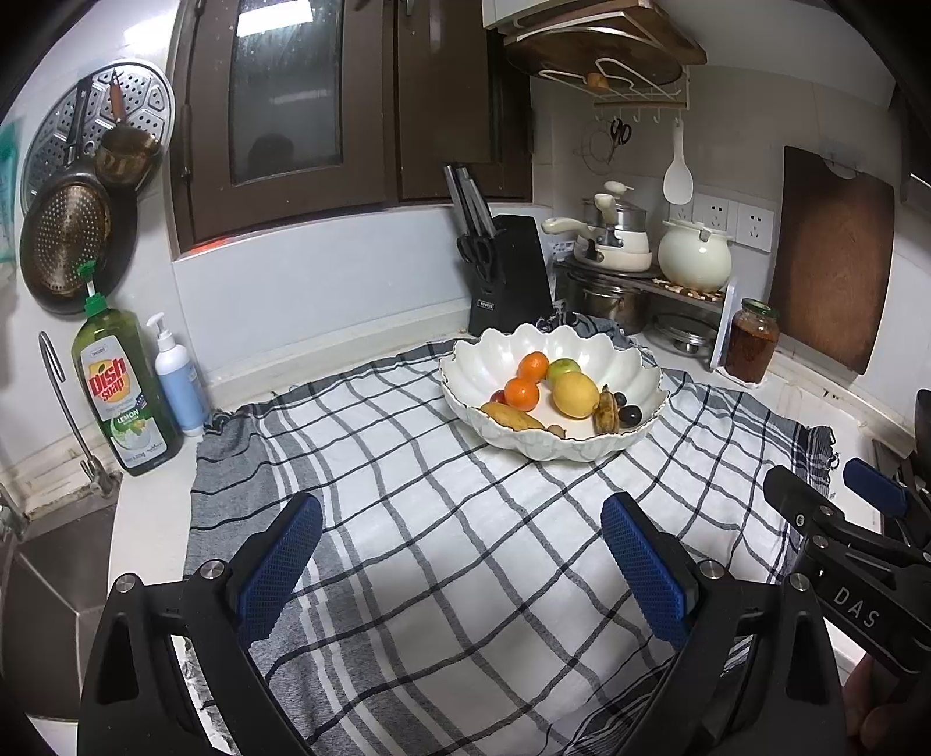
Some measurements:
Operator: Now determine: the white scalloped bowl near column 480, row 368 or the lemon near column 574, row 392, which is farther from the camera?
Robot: The white scalloped bowl
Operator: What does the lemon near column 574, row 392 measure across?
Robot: Approximately 2.3 inches
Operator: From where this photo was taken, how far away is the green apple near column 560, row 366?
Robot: Approximately 18.6 inches
